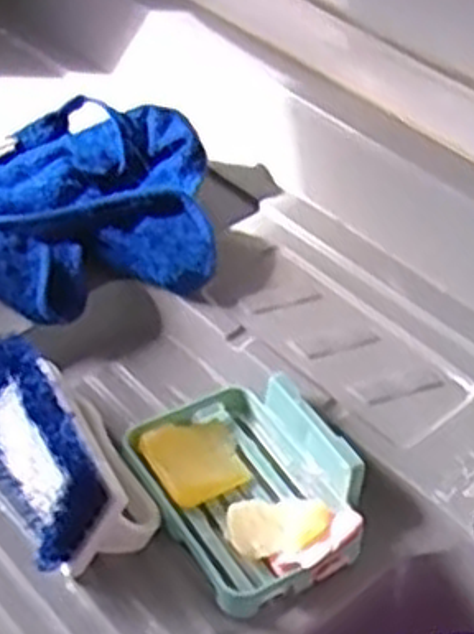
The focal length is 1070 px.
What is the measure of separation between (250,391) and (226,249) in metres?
0.13

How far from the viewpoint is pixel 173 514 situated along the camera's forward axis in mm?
611

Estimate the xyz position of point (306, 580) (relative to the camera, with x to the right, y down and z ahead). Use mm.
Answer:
(38, 144, 575)

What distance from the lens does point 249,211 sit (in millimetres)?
795

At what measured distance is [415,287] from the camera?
0.73 m

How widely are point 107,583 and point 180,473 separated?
0.08m

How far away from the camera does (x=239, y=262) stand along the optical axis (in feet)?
2.47

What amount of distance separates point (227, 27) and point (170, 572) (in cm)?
45.2

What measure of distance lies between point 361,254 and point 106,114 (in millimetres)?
217

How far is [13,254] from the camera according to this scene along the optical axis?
0.72m

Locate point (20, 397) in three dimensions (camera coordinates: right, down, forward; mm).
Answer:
(-122, 46, 604)

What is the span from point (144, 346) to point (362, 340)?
14.8cm

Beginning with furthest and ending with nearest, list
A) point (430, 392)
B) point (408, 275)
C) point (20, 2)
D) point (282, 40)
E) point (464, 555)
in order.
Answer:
point (20, 2), point (282, 40), point (408, 275), point (430, 392), point (464, 555)

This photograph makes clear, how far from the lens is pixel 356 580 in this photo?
60.0 centimetres

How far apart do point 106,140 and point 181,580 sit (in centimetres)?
34.5

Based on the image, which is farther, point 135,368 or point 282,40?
point 282,40

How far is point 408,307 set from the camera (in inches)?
28.27

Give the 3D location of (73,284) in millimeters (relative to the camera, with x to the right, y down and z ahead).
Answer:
(-112, -22, 731)

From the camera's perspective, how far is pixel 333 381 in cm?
68.2

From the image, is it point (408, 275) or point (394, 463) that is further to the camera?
point (408, 275)

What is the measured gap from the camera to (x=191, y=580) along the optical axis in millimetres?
589

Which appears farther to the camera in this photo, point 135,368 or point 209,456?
point 135,368

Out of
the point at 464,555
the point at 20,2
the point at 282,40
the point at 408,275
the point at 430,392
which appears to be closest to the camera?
the point at 464,555
